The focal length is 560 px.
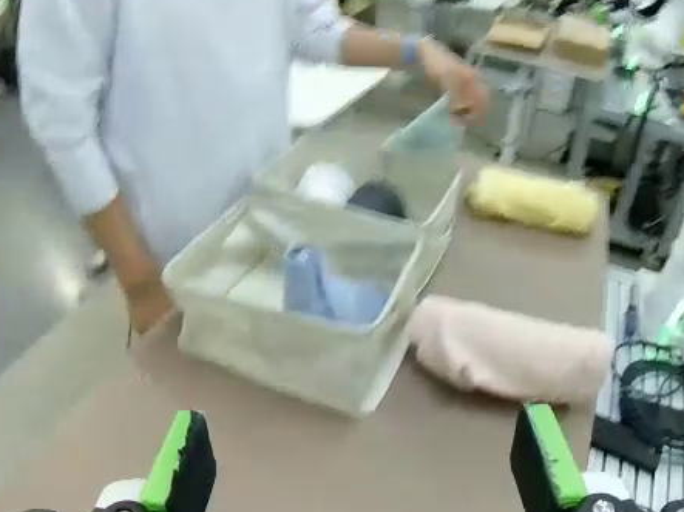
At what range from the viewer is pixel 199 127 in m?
0.796

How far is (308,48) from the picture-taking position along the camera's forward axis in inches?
37.87

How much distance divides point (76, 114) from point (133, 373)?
0.354m

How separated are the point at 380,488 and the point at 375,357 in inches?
5.92

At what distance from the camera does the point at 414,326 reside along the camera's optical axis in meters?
0.698

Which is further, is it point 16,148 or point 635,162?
point 16,148

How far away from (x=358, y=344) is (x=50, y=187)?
2.789m

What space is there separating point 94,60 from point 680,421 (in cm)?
105.3

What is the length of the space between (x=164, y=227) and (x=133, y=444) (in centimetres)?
37.1

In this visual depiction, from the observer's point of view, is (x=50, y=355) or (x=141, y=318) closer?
(x=141, y=318)

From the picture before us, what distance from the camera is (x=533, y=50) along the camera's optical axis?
2.336m

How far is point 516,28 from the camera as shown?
2533mm

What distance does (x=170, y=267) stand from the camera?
67.6 cm

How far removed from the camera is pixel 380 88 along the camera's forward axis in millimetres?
4460

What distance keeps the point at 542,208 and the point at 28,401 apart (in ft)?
5.455

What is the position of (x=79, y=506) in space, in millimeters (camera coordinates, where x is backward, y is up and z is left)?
(-516, -269, 285)

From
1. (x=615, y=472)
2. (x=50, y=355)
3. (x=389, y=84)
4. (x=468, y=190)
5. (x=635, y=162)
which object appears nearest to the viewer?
(x=615, y=472)

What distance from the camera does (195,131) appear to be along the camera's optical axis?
795mm

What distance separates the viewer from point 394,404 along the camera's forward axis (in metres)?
0.664

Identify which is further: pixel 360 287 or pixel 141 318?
pixel 141 318

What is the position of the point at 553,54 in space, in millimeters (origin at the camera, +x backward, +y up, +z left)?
(-2331, 928, -965)

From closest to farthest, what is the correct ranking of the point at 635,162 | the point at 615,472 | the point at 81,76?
the point at 81,76, the point at 615,472, the point at 635,162

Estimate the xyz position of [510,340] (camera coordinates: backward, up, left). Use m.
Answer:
(-0.644, -0.100, -0.201)
